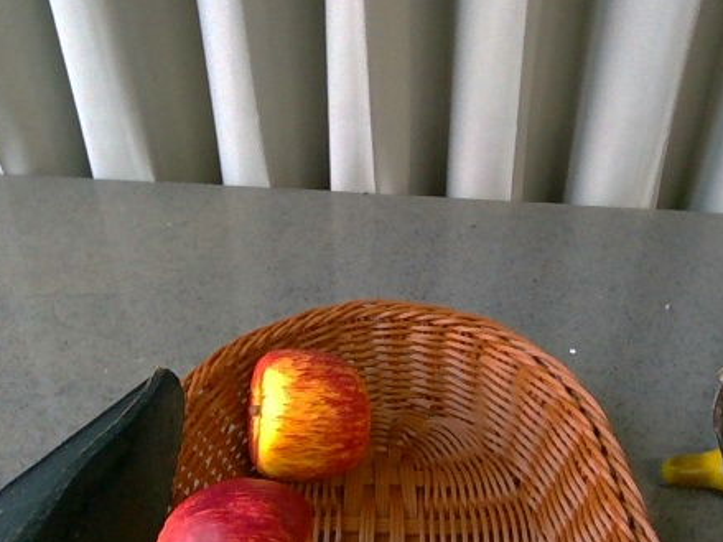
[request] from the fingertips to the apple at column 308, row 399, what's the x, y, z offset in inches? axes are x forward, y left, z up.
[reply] (8.5, 1.7, -1.9)
